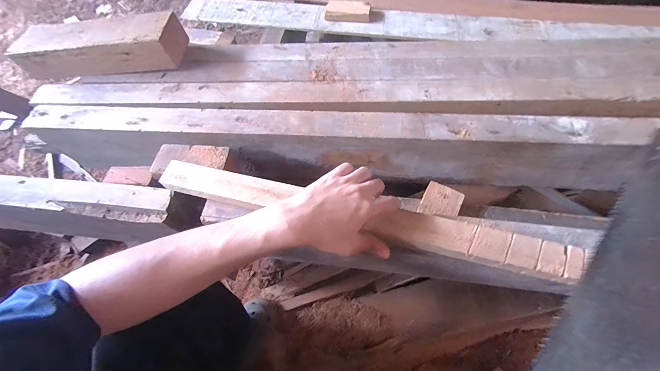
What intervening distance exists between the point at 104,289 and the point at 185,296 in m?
0.069

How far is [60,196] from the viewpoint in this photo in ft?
1.380

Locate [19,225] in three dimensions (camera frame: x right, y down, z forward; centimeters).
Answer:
(-57.4, 7.4, 52.1)

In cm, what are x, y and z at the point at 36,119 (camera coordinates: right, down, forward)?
(-52.3, -11.8, 50.2)

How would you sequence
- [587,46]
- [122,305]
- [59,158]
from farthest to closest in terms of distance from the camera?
[59,158] > [587,46] > [122,305]

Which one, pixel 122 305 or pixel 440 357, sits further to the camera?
pixel 440 357

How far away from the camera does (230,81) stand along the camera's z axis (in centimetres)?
51.6

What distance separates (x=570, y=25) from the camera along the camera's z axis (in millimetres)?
764

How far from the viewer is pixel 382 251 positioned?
1.105 feet

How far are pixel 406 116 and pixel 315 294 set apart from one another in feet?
1.531

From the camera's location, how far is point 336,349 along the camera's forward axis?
643mm

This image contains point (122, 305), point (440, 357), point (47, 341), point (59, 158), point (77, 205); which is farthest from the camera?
point (59, 158)

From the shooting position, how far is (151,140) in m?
0.496

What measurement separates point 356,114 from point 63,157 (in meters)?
1.179

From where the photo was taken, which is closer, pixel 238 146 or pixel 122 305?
pixel 122 305

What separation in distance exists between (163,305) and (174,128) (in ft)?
0.972

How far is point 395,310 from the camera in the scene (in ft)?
2.154

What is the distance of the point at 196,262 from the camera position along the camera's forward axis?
269mm

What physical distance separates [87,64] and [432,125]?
0.626m

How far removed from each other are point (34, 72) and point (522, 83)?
882mm

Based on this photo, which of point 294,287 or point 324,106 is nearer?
point 324,106

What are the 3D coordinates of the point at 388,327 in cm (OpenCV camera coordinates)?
(13.3, 32.5, 64.3)

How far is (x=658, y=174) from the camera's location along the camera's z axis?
0.457 metres
